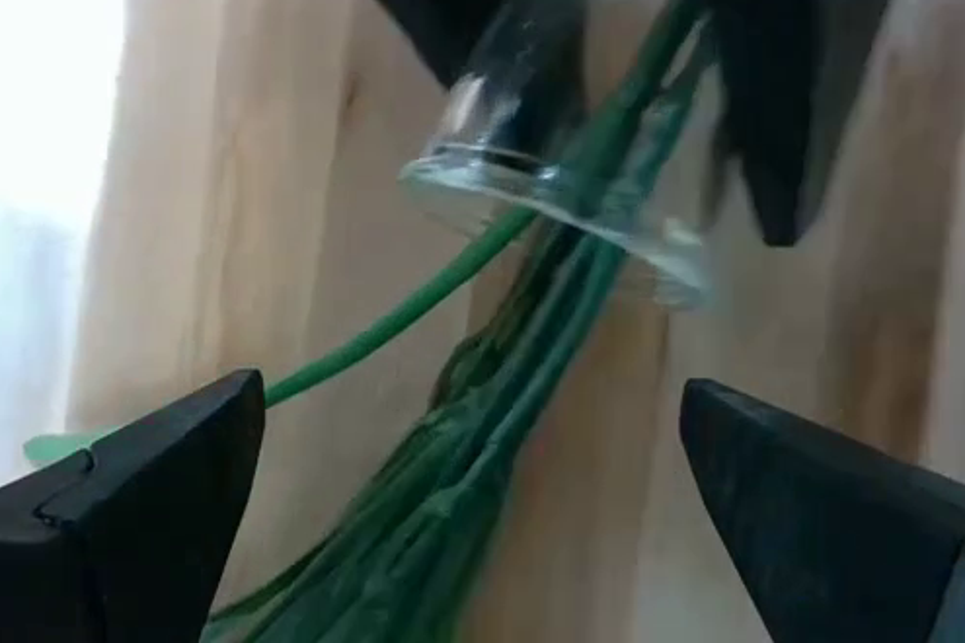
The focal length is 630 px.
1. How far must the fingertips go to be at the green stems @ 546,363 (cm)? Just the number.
1.7
